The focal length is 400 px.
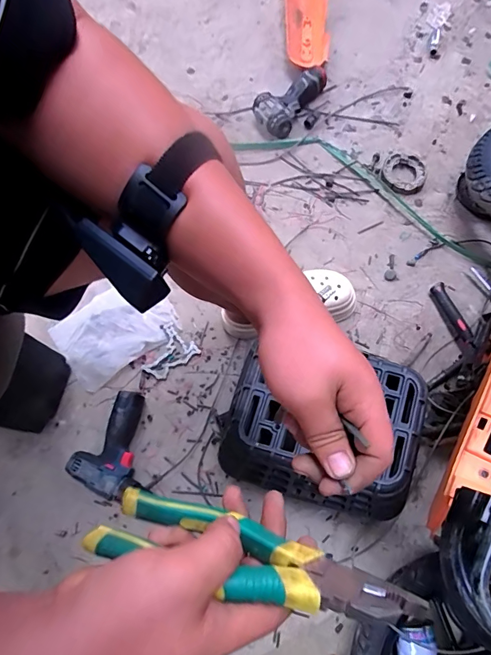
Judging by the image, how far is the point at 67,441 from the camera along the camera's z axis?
848 mm

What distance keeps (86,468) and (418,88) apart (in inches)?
48.78

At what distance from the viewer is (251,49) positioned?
1.25 metres

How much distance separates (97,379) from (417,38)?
48.95 inches

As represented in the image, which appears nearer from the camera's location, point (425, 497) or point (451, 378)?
point (425, 497)

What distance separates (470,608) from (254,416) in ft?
1.20

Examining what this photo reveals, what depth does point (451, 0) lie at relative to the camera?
121.1 centimetres

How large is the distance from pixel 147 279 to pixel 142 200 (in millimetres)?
50

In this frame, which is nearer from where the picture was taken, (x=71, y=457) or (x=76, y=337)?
(x=71, y=457)

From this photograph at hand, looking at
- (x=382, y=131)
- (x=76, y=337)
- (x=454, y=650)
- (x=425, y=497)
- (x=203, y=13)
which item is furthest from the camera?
(x=203, y=13)

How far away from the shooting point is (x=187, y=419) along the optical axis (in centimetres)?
83.3

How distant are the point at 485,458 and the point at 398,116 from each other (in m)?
0.98

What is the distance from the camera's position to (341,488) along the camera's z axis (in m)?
0.23

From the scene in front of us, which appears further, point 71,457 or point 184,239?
point 71,457

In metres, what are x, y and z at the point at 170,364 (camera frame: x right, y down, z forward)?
(-0.159, 0.087, 0.884)

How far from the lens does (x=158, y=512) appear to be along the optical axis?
25.5 cm

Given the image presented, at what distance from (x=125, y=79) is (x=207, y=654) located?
34.5cm

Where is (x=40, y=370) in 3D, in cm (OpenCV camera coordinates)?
(-40.9, 9.6, 85.8)

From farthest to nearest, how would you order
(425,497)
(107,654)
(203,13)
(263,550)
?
(203,13) → (425,497) → (263,550) → (107,654)

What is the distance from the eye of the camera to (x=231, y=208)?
28.5cm

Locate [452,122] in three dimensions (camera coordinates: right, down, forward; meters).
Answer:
(0.542, -0.525, 1.073)

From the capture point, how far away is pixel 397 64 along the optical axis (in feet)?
3.82

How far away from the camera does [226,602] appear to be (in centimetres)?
20.3
